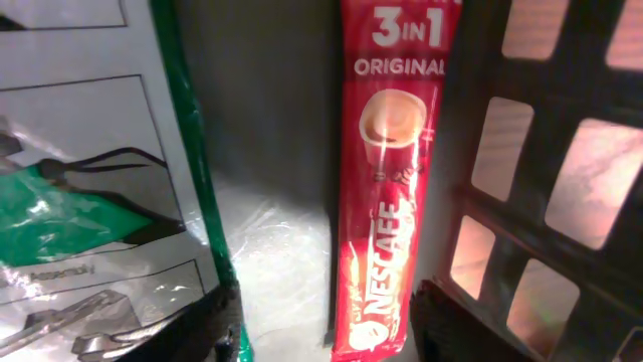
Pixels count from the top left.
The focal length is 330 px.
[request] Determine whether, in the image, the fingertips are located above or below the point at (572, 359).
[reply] above
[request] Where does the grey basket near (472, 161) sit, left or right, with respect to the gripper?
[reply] right
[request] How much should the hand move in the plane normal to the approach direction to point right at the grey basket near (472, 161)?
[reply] right: 4.5 centimeters, up: 3.5 centimeters
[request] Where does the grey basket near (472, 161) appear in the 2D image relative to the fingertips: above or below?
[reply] above
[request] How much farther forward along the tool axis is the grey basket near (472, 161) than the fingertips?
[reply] 1.9 centimeters
